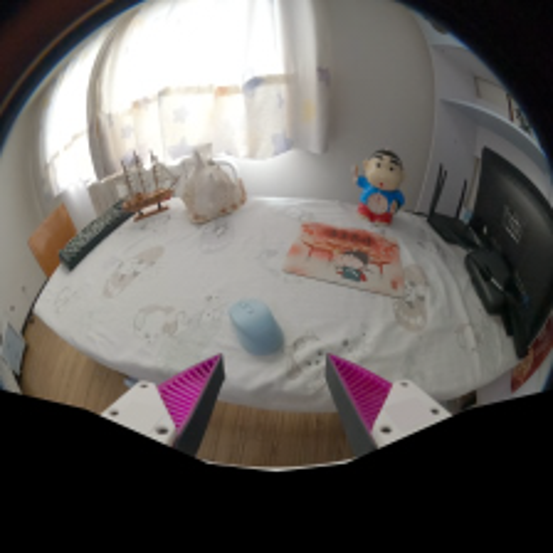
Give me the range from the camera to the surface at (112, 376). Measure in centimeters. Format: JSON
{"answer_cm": 92.0}
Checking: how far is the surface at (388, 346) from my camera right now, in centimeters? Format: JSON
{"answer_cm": 30.8}
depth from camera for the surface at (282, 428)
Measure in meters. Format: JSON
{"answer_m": 0.841}
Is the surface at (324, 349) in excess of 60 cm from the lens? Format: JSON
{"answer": false}
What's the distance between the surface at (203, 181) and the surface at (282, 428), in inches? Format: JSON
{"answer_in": 41.6}
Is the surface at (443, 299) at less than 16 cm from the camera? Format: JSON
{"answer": false}
